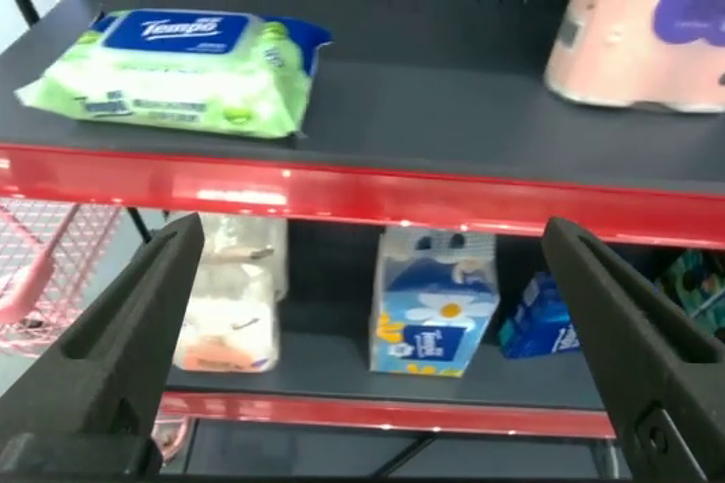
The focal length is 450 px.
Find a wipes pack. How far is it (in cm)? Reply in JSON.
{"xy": [177, 75], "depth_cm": 29.7}
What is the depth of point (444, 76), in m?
0.399
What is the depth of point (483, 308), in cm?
52.1
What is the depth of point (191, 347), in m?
0.598
